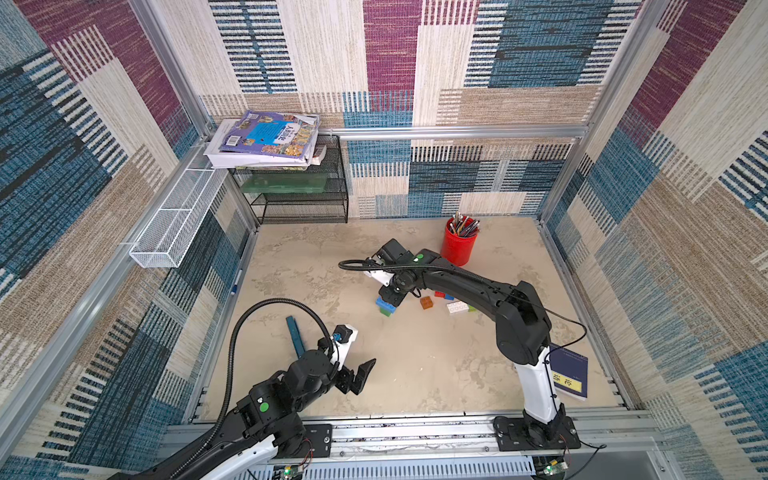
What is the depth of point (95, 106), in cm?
59.4
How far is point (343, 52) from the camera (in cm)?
78.9
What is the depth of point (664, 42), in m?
0.72
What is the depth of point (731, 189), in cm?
58.2
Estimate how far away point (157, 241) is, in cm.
70.9
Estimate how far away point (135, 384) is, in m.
0.68
